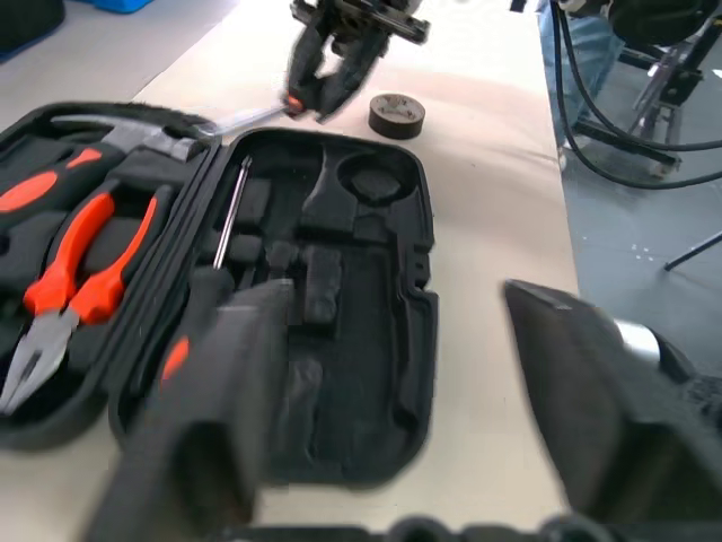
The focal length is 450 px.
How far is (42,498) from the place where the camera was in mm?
181

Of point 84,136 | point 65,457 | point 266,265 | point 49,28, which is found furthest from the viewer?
point 49,28

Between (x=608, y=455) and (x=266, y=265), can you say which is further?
(x=266, y=265)

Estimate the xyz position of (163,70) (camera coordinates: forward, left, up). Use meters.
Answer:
(0.428, 0.193, 0.197)

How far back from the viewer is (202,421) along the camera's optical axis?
6.9cm

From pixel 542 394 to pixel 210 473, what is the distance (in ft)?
0.203

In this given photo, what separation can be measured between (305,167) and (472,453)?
21.7cm

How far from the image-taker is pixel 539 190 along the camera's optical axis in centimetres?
35.8

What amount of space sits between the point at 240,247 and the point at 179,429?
194 mm

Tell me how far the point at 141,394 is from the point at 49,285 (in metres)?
0.079

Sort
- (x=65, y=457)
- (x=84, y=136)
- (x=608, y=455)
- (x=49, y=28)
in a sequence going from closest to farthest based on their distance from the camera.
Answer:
(x=608, y=455), (x=65, y=457), (x=84, y=136), (x=49, y=28)

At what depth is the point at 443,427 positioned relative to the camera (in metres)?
0.219

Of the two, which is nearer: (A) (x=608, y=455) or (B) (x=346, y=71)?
(A) (x=608, y=455)

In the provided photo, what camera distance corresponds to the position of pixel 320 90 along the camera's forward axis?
0.278 metres

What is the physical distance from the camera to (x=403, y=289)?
246 mm

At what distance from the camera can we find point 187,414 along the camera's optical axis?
71 millimetres

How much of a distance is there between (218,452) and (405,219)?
8.93 inches

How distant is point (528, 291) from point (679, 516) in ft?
0.149

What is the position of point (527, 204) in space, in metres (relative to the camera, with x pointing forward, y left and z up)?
(0.345, -0.130, 0.053)

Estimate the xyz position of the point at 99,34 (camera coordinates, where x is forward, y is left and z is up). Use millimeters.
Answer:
(465, 277, 254)

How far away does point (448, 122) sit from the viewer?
414 mm

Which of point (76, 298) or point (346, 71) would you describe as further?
point (346, 71)

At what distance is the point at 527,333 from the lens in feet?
0.307
